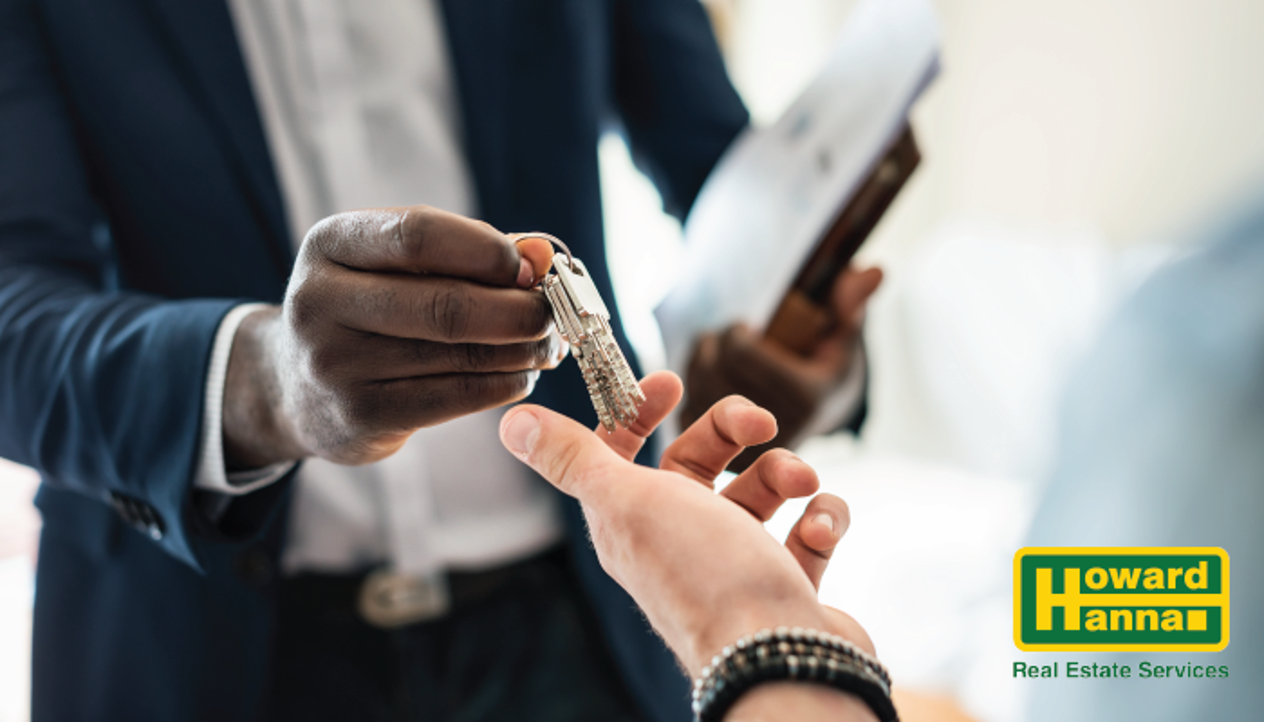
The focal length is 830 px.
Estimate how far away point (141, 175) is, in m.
0.465
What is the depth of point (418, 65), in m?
0.486
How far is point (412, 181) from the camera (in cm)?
49.7
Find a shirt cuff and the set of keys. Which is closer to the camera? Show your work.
Shirt cuff: pixel (215, 419), depth: about 37.6 cm
Set of keys: pixel (591, 340), depth: about 30.9 cm
Comparison: 30.9 < 37.6
Answer: set of keys
